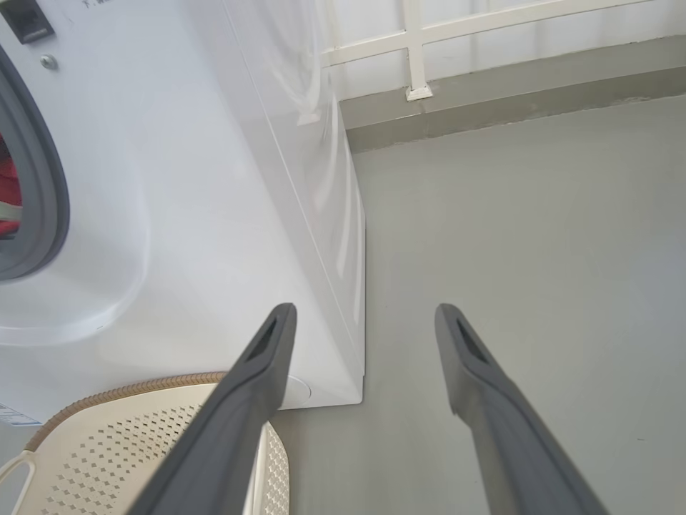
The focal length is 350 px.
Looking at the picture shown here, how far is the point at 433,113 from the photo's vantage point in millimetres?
877

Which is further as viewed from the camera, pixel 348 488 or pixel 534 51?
pixel 534 51

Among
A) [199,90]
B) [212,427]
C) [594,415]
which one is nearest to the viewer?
[212,427]

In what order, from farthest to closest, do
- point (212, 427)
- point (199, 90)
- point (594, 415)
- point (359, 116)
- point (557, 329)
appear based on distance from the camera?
1. point (359, 116)
2. point (557, 329)
3. point (594, 415)
4. point (199, 90)
5. point (212, 427)

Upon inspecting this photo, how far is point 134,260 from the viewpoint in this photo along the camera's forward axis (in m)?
0.289

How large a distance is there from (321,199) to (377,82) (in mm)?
802

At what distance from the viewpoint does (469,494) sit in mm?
351

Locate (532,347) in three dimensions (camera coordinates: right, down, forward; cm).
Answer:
(24.6, 11.8, 44.5)

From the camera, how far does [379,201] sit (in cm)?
76.8

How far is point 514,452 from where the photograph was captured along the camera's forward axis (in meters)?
0.060

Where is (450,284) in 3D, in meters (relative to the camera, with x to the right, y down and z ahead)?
(0.172, 0.044, 0.555)

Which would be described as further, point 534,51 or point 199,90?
point 534,51

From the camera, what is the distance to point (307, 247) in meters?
0.284

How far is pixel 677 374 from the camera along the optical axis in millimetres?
374

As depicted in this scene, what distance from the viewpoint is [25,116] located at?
21.4 cm

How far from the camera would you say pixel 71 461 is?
0.400 meters

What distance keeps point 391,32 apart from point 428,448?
0.947 m

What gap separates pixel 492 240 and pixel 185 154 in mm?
527

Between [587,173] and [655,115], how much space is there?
0.902 ft

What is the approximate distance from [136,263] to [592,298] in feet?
1.797

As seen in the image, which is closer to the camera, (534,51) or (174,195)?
(174,195)

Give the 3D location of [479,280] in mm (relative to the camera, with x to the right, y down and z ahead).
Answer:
(215, 37, 544)

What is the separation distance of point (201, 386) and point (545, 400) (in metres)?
0.391
